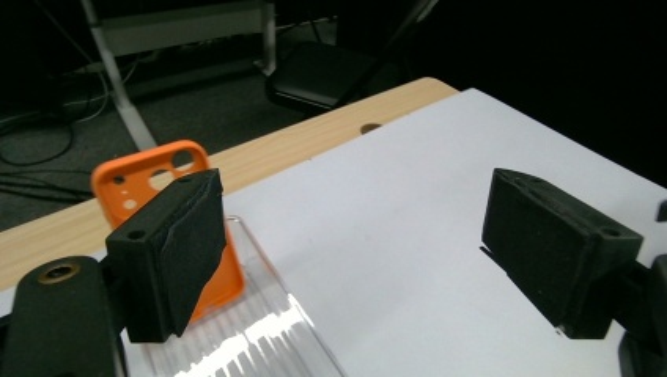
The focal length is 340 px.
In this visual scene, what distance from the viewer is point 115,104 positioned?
1.54m

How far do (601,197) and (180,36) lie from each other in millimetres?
1612

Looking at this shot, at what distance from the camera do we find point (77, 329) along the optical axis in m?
0.05

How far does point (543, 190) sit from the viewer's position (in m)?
0.09

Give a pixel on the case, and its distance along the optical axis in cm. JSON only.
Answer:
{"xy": [222, 283], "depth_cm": 30.4}

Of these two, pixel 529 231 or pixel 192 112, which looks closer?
pixel 529 231

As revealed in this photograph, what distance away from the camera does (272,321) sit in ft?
1.00

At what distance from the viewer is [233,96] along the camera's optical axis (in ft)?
5.55

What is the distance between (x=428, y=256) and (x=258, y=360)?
20.2cm

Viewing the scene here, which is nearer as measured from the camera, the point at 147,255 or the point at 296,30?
the point at 147,255

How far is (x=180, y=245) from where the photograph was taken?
7.6 centimetres

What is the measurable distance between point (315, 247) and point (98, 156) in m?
1.34

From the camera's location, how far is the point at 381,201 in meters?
0.42

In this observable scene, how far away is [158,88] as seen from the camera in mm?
1670

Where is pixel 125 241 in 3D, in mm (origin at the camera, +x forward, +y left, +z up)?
(65, 40, -10)

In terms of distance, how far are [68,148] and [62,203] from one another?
0.985 feet

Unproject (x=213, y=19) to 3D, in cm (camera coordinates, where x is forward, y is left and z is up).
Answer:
(152.8, 54.1, 76.3)

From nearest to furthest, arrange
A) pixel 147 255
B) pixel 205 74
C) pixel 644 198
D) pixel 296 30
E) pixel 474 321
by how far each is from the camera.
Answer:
pixel 147 255 < pixel 474 321 < pixel 644 198 < pixel 205 74 < pixel 296 30
